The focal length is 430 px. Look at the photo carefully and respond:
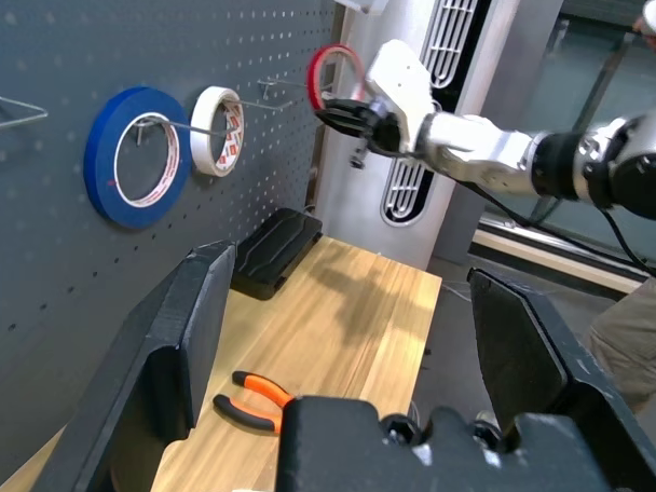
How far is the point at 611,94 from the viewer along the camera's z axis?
6.059 feet

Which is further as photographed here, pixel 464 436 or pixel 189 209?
pixel 189 209

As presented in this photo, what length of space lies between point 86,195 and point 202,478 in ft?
0.835

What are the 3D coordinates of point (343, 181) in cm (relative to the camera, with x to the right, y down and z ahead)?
(3.8, -16.5, 110.1)

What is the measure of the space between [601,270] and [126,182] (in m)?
2.174

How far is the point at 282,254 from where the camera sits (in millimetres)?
607

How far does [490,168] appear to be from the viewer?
1.452 feet

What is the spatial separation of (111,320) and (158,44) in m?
0.245

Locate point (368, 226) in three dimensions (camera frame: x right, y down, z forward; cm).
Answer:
(10.6, -5.3, 114.1)

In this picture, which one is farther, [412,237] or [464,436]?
[412,237]

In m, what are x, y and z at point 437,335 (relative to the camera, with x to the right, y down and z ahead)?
(0.350, 0.288, 1.363)

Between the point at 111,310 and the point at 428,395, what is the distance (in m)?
0.967

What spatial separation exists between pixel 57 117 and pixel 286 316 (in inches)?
13.55

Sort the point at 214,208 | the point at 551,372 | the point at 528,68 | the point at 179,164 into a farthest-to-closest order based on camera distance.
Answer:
the point at 528,68, the point at 214,208, the point at 179,164, the point at 551,372

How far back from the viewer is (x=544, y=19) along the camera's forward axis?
4.667ft

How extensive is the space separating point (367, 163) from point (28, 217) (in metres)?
0.840

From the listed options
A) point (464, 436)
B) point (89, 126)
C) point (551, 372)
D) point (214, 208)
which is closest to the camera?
point (464, 436)

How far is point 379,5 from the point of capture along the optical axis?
24.02 inches

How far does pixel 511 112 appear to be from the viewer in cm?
159.3

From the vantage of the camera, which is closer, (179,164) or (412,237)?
(179,164)

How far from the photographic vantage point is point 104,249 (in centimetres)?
35.3

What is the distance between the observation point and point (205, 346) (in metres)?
0.096

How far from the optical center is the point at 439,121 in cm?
45.7
